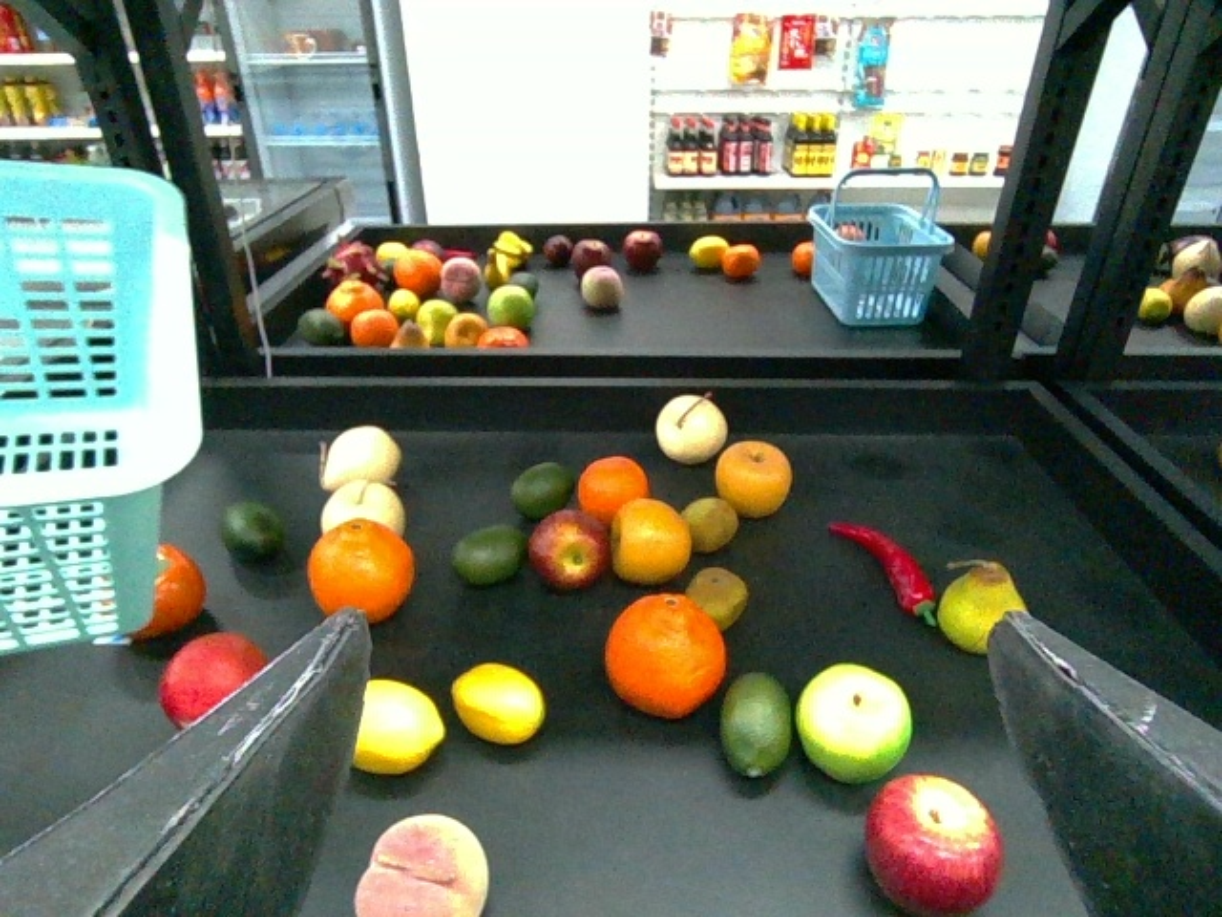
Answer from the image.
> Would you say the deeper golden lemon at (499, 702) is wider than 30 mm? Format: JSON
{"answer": true}
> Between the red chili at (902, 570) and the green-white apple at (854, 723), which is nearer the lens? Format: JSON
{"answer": "green-white apple"}
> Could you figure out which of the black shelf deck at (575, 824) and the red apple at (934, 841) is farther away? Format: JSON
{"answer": "black shelf deck"}
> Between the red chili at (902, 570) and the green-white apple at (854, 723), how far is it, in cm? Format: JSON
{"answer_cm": 23.9}
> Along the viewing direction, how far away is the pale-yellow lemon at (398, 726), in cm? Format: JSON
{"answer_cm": 55.7}
